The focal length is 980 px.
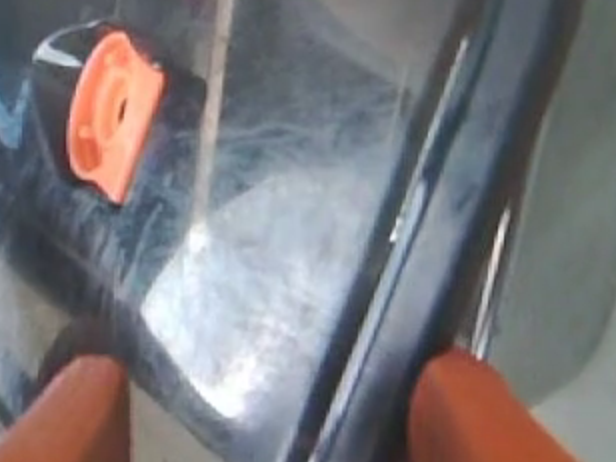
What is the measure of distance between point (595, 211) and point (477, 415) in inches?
3.41

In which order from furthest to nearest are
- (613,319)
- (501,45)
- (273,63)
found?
(613,319) → (273,63) → (501,45)

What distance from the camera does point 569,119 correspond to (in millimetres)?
157

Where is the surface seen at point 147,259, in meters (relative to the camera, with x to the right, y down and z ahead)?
(-0.026, 0.005, 0.160)

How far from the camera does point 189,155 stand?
155 millimetres

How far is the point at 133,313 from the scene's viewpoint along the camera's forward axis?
161 mm

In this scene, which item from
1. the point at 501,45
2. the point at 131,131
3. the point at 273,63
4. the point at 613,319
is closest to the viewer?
the point at 501,45

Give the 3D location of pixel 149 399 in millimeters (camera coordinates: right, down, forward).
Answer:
(-25, 26, 155)

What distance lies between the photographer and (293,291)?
134 millimetres

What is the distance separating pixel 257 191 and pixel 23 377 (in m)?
0.07

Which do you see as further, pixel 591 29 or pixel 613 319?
pixel 613 319

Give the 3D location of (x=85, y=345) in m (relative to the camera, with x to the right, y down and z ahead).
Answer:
(-0.038, 0.020, 0.171)

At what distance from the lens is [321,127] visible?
0.440 ft

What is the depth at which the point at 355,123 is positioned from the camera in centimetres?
12.9

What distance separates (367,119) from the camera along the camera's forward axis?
0.13 meters

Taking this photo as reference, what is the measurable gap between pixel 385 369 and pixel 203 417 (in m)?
0.04

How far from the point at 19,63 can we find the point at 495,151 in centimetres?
11.9

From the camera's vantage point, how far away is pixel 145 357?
0.516ft

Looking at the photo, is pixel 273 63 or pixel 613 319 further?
pixel 613 319

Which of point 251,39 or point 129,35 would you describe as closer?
point 251,39

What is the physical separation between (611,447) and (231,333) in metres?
0.10

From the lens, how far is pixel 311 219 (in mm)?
133
